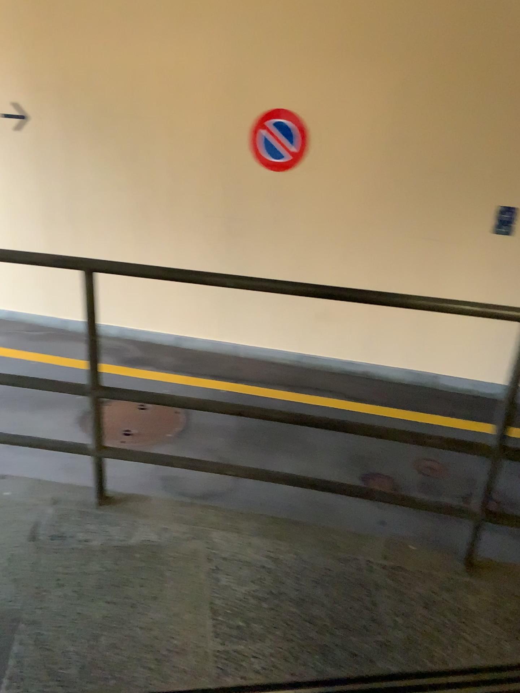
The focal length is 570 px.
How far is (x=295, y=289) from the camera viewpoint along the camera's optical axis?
178 cm

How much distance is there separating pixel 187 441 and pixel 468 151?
124 inches

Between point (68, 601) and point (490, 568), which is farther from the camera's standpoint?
point (490, 568)

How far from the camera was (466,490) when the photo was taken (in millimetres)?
3713

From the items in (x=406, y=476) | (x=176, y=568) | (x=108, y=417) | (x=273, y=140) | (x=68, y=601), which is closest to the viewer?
(x=68, y=601)

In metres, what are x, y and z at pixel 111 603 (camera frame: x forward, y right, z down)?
(1.72, -0.44, 0.80)

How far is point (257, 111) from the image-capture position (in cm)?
486

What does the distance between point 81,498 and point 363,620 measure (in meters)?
1.10

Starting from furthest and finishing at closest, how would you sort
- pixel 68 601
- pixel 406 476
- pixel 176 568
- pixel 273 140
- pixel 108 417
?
1. pixel 273 140
2. pixel 108 417
3. pixel 406 476
4. pixel 176 568
5. pixel 68 601

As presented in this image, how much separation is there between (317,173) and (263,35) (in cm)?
117

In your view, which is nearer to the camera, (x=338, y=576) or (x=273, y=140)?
(x=338, y=576)

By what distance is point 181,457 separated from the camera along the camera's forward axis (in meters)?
1.97

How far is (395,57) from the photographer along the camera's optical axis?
4395 mm

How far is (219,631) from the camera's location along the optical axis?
1.66m

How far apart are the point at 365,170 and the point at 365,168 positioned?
0.07 ft

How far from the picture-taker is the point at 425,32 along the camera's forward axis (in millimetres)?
4297

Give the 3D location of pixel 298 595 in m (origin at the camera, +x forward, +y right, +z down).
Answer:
(1.80, 0.12, 0.81)

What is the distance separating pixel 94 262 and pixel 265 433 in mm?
2807

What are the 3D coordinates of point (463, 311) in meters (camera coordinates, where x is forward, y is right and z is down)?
(1.52, 0.54, -0.07)

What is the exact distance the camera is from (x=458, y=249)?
4.87 metres

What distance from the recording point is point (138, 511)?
211 centimetres

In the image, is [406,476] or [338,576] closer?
[338,576]

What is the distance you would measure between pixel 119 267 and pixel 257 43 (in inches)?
142
